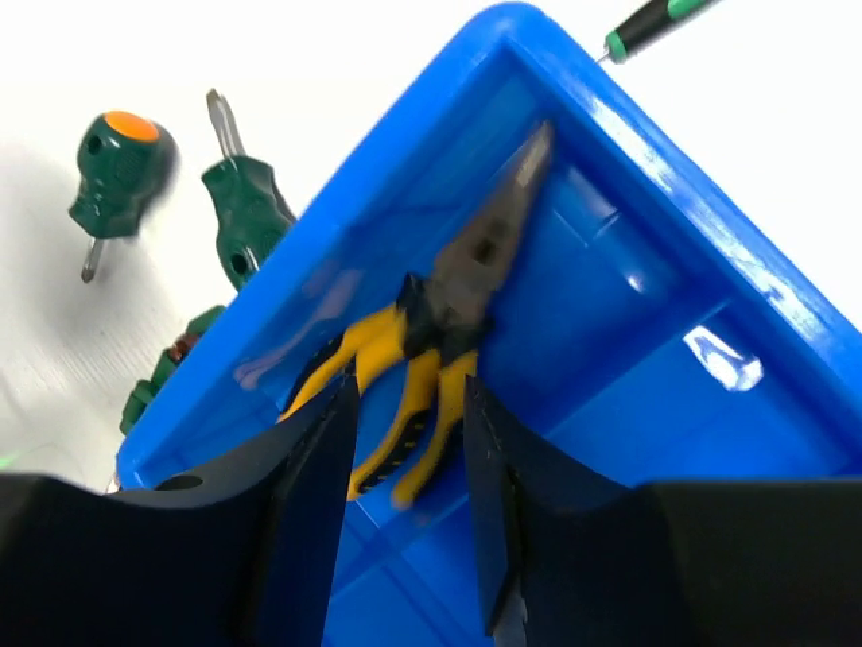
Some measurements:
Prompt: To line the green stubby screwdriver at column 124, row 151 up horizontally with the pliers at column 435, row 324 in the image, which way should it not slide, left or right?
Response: Left

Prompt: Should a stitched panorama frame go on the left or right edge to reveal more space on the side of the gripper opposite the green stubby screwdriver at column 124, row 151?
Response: Right

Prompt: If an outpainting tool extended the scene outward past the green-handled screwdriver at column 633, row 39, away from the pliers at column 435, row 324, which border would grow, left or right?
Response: Right

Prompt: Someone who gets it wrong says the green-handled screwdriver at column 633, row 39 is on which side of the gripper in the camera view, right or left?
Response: Left

